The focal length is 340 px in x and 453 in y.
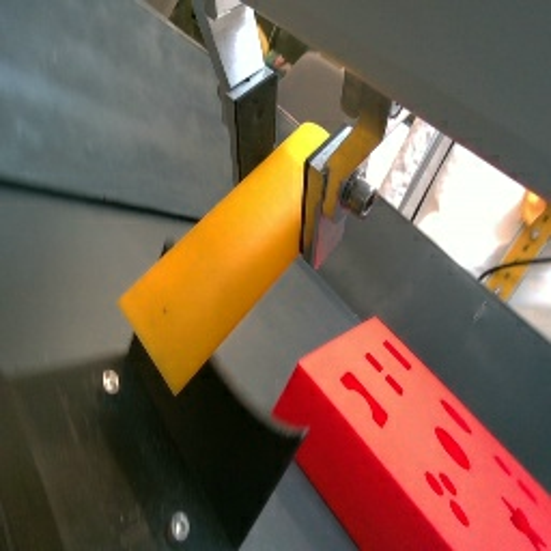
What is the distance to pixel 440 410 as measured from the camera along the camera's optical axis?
34.9 centimetres

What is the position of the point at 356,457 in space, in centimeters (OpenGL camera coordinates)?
(6.1, -9.5, -23.4)

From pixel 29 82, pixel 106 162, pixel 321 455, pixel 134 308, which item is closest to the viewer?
pixel 134 308

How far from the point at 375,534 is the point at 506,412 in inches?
13.68

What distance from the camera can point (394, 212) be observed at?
0.57m

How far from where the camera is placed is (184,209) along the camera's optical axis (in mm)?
443

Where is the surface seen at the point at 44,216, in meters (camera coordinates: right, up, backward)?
(-0.195, 0.039, -0.289)

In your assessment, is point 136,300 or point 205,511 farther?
point 205,511

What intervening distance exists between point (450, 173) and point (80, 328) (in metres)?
0.61

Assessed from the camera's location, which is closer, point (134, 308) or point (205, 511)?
point (134, 308)

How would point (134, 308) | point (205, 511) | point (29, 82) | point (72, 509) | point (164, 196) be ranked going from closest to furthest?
point (134, 308) < point (72, 509) < point (205, 511) < point (29, 82) < point (164, 196)

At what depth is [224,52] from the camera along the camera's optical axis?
120mm

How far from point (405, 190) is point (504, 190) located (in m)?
0.15

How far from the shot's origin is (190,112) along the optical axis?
475 mm

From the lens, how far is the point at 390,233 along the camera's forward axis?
57.0 cm

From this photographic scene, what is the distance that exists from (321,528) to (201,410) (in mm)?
112

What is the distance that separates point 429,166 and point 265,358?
456mm

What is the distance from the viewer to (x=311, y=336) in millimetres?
424

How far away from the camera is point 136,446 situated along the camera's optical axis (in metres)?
0.19

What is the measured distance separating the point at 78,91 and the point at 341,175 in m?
0.34

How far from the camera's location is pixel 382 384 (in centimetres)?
31.1

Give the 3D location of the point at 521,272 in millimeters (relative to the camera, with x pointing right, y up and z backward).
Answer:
(396, 4, -522)

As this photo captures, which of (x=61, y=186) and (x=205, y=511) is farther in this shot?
(x=61, y=186)
